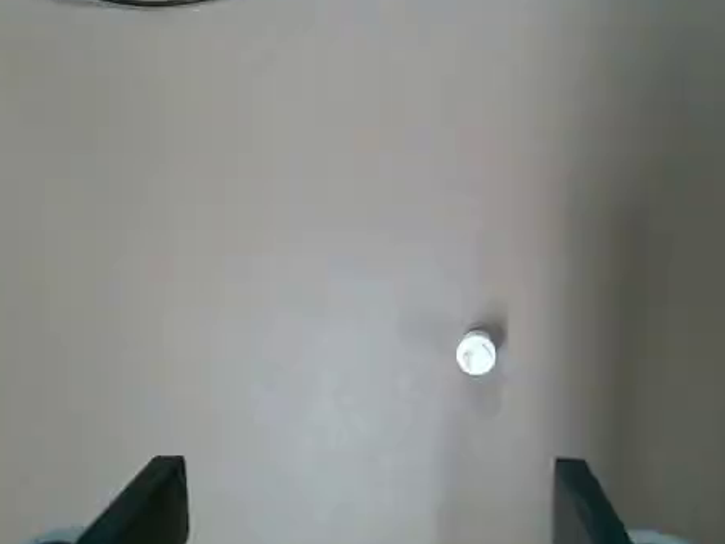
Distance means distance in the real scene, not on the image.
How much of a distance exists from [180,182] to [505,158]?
0.313 meters

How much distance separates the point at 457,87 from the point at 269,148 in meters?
0.186

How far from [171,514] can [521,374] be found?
18.61 inches

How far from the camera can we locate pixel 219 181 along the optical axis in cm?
61.3

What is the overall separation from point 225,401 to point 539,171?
1.220 ft

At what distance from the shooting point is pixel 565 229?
0.555 m

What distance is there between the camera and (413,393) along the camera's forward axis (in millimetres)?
589

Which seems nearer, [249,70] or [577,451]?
[577,451]

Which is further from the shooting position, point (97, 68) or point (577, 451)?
point (97, 68)

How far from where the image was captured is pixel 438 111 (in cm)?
57.0

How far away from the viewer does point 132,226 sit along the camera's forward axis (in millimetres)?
631

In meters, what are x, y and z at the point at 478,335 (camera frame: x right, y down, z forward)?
(0.100, 0.054, 0.532)

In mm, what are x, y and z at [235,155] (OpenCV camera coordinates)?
(-121, -112, 608)

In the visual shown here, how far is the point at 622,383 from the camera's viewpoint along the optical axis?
552 mm

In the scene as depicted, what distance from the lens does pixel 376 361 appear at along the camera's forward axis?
0.594m

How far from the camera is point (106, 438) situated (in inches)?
25.52

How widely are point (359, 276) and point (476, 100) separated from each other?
19.5 centimetres

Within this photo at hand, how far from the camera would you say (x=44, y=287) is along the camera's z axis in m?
0.652

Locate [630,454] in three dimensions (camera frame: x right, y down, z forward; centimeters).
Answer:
(24.6, 16.7, 55.4)

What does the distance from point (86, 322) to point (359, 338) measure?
279 millimetres
